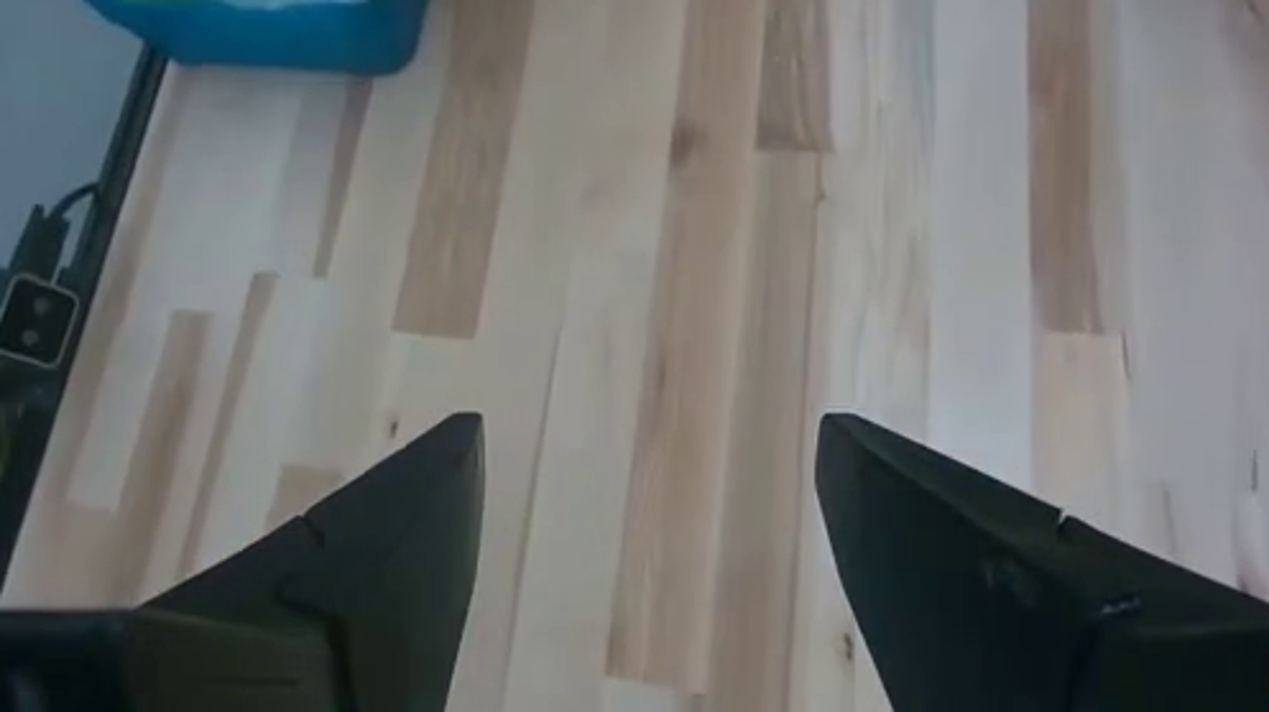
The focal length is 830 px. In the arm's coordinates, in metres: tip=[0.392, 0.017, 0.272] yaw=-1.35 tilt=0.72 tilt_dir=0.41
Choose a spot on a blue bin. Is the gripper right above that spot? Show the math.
Blue bin: pixel (356, 39)
Going straight down, the gripper lands at: (697, 550)
Offset right in the picture ≈ -0.169 m
Offset up in the picture ≈ 0.264 m
Picture right, in the arm's axes = (cos(yaw), sin(yaw)) = (cos(-1.35), sin(-1.35)) = (0.219, -0.976)
Picture up, in the arm's axes = (-sin(yaw), cos(yaw)) = (0.976, 0.219)
Move = offset right × picture right + offset up × picture up = -0.169 × (0.219, -0.976) + 0.264 × (0.976, 0.219) = (0.221, 0.223) m
Target = tip + move = (0.392, 0.017) + (0.221, 0.223) = (0.613, 0.240) m
Length of the move = √(0.221² + 0.223²) = 0.314 m
Lined up (within 0.02 m)? 0.314 ≥ 0.02, so no
